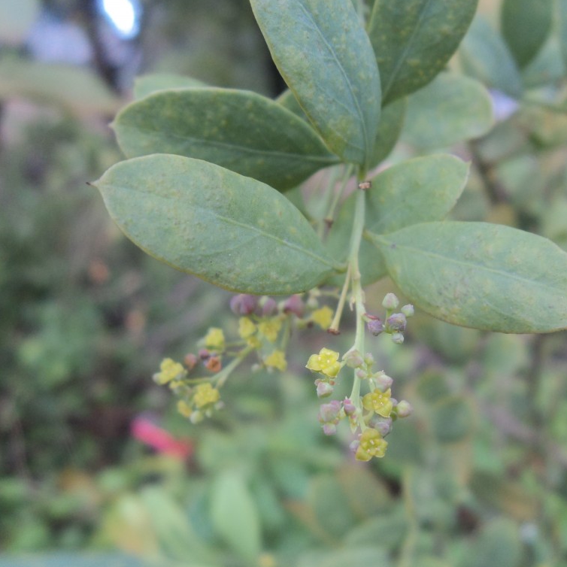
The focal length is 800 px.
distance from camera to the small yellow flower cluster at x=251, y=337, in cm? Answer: Around 14.8 centimetres
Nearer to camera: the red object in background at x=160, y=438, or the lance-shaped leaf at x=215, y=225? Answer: The lance-shaped leaf
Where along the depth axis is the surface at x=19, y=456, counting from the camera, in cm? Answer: Around 54.0 centimetres
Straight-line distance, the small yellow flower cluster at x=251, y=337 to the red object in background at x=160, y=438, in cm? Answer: Around 35.2 centimetres
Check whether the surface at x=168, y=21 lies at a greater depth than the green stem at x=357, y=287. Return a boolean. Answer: True
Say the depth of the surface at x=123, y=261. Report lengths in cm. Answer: Around 70.2 centimetres
